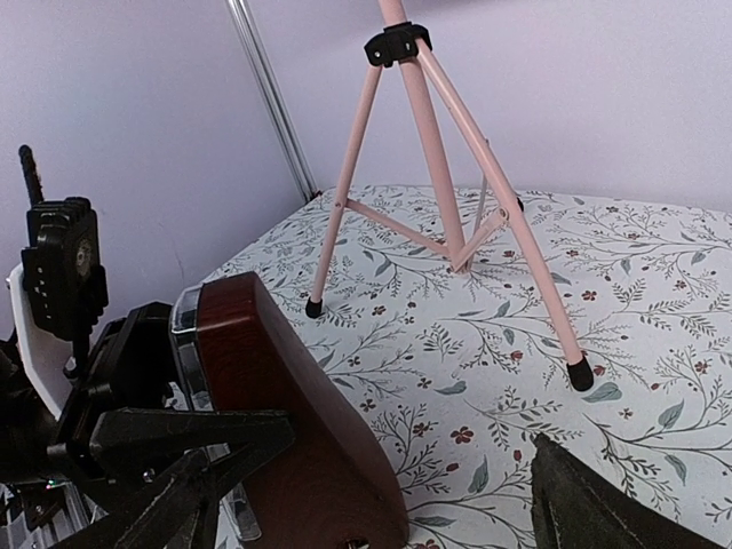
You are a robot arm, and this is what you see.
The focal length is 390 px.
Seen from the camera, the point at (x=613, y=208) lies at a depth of 18.4 inches.
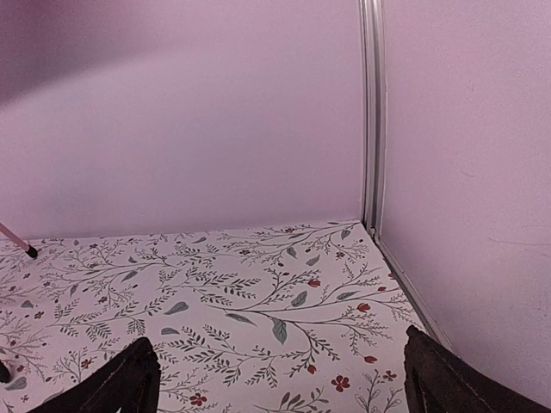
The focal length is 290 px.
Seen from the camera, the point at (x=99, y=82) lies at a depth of 16.3 inches.
